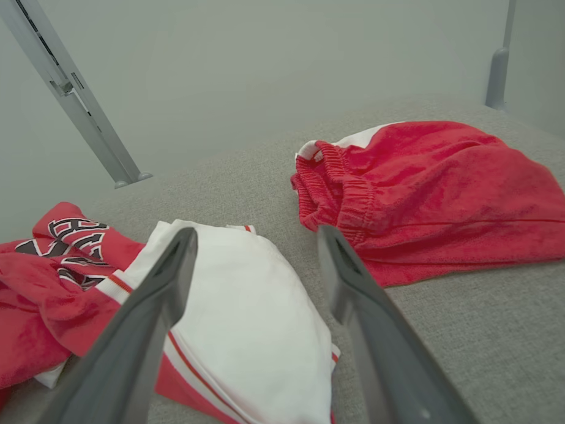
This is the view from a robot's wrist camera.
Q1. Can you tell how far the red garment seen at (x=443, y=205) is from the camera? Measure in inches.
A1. about 6.9in

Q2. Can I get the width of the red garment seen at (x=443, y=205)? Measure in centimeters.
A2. about 15.5cm

